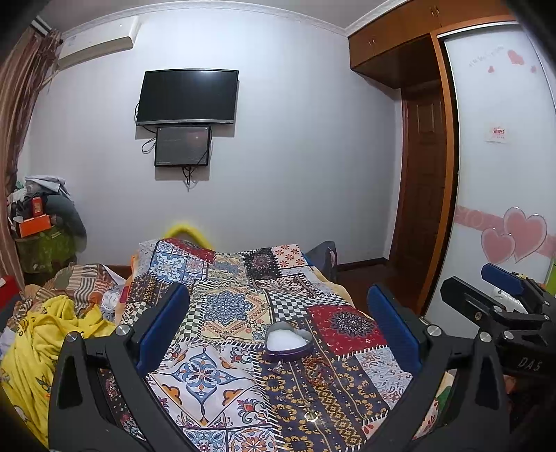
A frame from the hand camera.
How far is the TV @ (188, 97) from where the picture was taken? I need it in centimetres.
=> 119.8 centimetres.
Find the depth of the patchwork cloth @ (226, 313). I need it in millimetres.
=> 473 millimetres.
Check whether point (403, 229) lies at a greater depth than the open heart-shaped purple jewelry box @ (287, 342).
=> Yep.
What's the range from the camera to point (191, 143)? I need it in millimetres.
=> 1296 millimetres.
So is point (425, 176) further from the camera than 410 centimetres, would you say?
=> Nope.
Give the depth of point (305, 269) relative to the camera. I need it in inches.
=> 35.3 inches.
